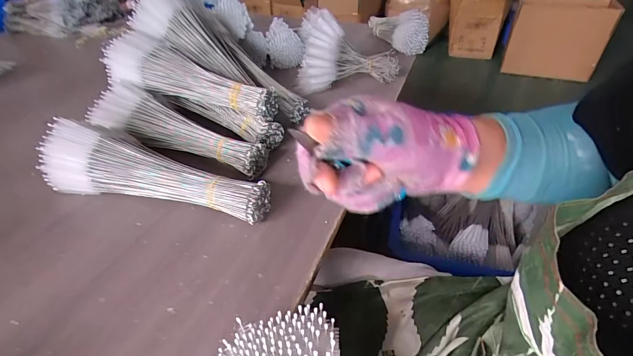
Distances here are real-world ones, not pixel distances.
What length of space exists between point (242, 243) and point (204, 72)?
1.032 ft

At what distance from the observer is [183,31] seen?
0.613 metres

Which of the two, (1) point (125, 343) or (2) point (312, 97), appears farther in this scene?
(2) point (312, 97)

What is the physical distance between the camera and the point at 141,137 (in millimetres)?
537

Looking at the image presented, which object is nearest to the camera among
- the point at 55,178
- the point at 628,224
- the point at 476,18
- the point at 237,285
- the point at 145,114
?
the point at 628,224

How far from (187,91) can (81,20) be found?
0.809 meters

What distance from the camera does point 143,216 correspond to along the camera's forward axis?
448 mm

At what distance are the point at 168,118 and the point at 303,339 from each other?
418mm

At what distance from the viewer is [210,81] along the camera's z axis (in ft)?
1.829

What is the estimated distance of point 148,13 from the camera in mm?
615

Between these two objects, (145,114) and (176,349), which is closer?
(176,349)

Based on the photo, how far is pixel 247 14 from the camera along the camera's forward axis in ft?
2.420

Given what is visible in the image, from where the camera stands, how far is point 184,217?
17.55 inches

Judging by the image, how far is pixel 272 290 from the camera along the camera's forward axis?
1.193 feet

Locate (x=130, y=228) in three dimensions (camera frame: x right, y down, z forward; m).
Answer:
(-0.227, 0.062, 0.434)

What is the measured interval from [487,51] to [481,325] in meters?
2.489

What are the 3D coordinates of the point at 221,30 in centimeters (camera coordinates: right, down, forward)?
(-18.4, -28.5, 68.9)

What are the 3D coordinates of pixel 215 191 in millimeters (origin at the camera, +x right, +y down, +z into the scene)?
(-121, 16, 423)

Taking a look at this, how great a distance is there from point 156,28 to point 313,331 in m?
0.582

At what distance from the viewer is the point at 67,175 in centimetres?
45.8

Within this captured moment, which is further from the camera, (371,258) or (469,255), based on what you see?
(469,255)

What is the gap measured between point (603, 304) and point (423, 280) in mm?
274

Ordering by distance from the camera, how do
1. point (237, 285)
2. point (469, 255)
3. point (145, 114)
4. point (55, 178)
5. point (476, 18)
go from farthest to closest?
point (476, 18) > point (469, 255) > point (145, 114) > point (55, 178) > point (237, 285)
